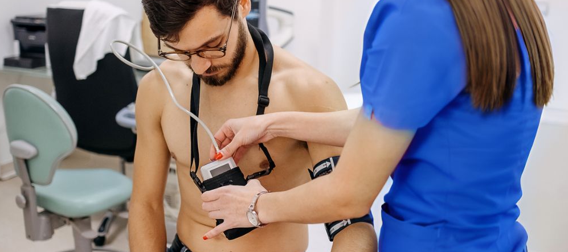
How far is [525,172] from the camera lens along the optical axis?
8.93 feet

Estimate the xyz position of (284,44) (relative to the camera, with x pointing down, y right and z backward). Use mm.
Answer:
(-449, 0, -3097)

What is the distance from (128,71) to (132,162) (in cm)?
64

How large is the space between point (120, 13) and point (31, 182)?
1.08 meters

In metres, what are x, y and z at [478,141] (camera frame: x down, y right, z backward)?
(0.02, 0.26, -0.76)

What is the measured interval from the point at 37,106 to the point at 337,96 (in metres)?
1.15

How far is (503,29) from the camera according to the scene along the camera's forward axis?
2.38 ft

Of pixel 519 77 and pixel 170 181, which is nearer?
pixel 519 77

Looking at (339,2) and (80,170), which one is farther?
(339,2)

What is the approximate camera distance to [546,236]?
2726mm

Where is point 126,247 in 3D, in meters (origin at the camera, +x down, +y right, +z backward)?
(0.59, -0.77, -2.80)

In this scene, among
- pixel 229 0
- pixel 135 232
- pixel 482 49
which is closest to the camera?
pixel 482 49

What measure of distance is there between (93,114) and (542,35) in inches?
90.3

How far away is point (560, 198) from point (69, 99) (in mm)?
2368

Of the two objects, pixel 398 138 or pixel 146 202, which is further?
pixel 146 202

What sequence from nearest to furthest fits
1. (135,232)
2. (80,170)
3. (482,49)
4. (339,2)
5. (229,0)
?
(482,49) < (229,0) < (135,232) < (80,170) < (339,2)

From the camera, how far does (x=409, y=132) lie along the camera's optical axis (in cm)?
74

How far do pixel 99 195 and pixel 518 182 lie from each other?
1656mm

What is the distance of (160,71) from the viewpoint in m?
1.24

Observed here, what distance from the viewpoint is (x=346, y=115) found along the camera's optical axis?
3.55 feet

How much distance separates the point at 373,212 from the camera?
2684 millimetres

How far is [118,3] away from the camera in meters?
3.82

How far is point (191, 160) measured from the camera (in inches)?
50.7
